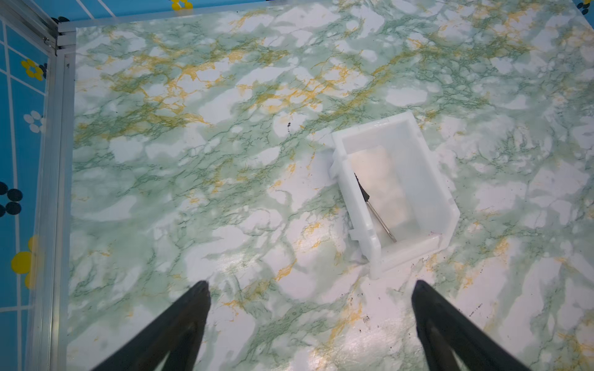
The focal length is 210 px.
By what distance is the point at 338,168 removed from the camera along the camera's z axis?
280mm

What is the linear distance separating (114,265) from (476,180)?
0.564 metres

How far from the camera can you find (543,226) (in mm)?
347

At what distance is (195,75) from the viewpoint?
0.362 metres

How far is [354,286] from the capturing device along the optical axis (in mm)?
295

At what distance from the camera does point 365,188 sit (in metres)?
0.333

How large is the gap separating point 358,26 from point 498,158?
0.358 metres

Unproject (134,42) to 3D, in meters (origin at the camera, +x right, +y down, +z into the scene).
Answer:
(-0.310, -0.216, 0.367)

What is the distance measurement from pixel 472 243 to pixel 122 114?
587 mm

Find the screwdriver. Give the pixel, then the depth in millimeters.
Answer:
(385, 227), 316 millimeters

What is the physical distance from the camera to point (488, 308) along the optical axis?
0.304 meters

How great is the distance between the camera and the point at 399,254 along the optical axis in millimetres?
268

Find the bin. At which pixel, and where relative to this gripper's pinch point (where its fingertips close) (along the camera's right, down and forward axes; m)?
(408, 253), offset (0.132, 0.048, 0.178)

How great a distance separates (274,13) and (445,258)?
0.515m

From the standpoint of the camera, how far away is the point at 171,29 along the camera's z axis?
15.05 inches

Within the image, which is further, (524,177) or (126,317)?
(524,177)

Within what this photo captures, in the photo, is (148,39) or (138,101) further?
(148,39)

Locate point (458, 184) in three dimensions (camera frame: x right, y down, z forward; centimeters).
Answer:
(25.4, 1.9, 35.3)
